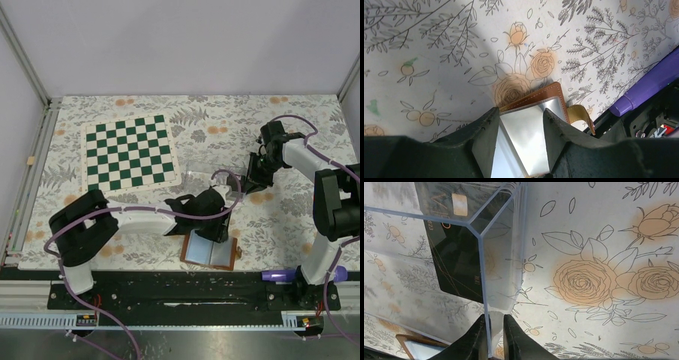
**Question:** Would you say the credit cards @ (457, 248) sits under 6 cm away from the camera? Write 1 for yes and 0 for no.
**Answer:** 0

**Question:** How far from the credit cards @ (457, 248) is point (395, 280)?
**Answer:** ~13.6 cm

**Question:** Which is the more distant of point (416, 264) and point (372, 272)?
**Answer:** Point (372, 272)

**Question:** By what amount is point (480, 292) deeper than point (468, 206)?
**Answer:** ~3.6 cm

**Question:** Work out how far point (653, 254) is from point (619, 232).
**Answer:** ~2.3 cm

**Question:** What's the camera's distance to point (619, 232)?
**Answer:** ~13.3 cm

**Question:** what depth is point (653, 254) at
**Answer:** ~13.5 cm

